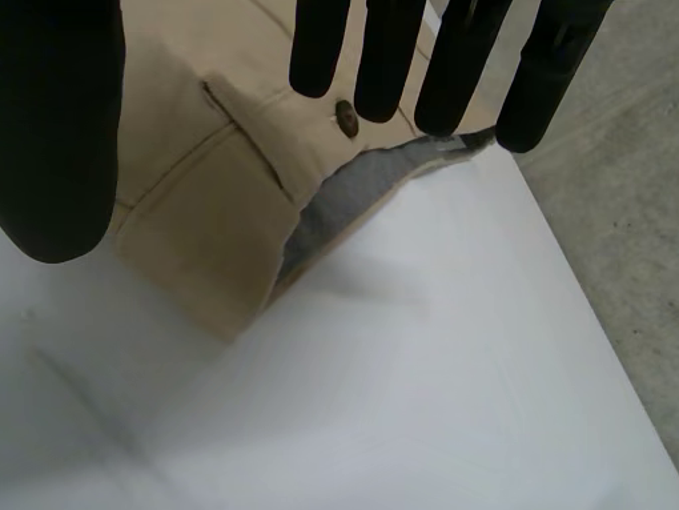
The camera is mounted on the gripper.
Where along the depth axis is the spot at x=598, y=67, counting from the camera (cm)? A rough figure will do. 55cm
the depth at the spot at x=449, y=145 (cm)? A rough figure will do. 41cm
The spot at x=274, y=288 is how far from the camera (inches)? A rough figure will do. 7in
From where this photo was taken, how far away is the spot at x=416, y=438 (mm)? 198mm
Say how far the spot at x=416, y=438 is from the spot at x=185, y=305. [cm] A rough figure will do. 10cm
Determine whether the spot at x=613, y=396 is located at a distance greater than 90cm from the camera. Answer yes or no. no
